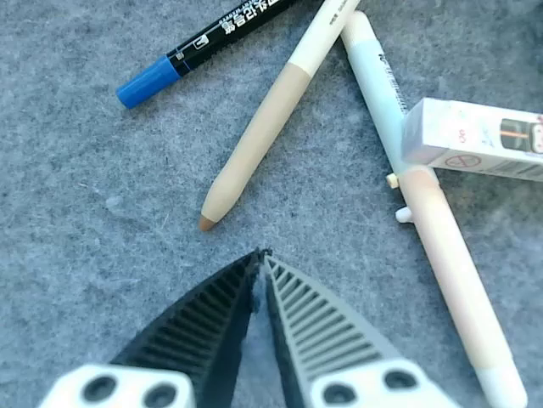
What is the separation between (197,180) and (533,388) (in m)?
0.137

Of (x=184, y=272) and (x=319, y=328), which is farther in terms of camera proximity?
(x=184, y=272)

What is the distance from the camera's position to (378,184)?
14.3 centimetres

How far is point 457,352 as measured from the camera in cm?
13.1

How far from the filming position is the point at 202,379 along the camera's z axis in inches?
3.18

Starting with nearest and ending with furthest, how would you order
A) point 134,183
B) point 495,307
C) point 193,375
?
point 193,375, point 495,307, point 134,183

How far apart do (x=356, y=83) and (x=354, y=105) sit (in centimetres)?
1.0

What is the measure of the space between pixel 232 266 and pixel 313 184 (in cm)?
4.6

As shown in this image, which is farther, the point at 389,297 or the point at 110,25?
the point at 110,25

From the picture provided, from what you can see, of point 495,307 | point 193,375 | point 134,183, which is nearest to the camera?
point 193,375

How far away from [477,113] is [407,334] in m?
0.076

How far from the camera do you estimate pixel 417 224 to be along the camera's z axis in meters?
0.137

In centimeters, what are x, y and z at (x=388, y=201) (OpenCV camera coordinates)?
(4.4, 0.0, 14.1)

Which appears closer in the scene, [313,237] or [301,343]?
[301,343]

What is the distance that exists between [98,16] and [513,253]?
0.632ft

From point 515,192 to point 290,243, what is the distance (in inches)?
3.28

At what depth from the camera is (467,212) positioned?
141mm

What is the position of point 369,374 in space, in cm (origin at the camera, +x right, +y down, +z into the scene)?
(2.0, 3.4, 7.7)

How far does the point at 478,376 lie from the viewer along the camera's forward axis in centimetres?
12.8

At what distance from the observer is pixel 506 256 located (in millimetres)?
136

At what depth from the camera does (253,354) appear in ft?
0.452

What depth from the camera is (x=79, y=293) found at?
150 millimetres

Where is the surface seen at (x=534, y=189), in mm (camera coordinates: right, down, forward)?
(95, -4, 138)
